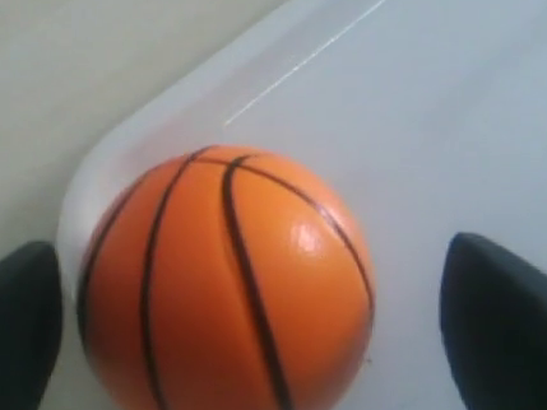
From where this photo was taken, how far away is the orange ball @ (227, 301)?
Roughly 10.5 centimetres.
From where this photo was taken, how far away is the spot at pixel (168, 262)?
Roughly 10.6 centimetres.
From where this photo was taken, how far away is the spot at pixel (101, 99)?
Roughly 16.9 centimetres.
